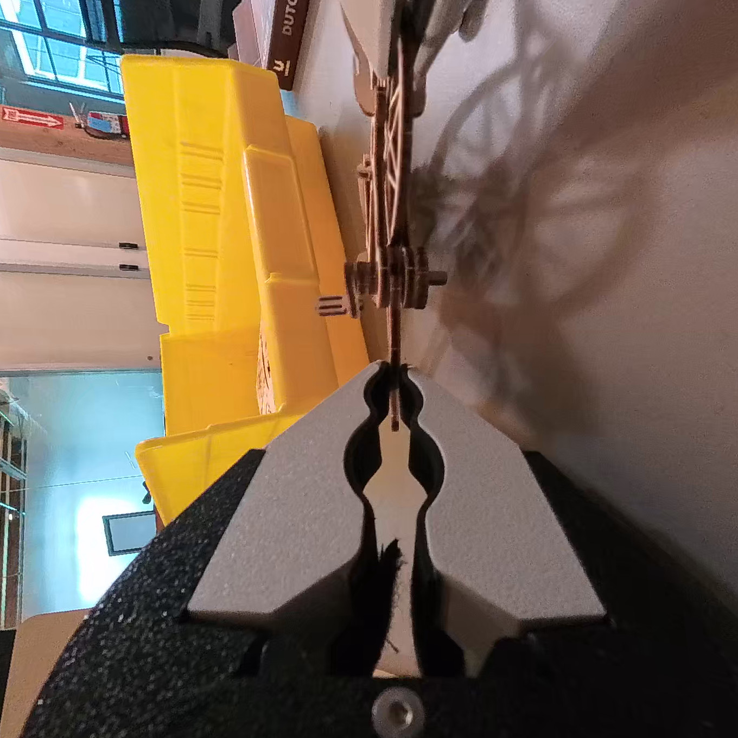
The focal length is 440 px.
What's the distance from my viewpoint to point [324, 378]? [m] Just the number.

0.185

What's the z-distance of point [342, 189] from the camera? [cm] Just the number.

25.2

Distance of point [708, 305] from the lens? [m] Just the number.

0.076

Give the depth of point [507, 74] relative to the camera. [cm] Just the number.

12.7

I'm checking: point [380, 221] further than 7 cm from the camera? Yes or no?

yes

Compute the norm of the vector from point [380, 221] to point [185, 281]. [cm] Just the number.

31.3

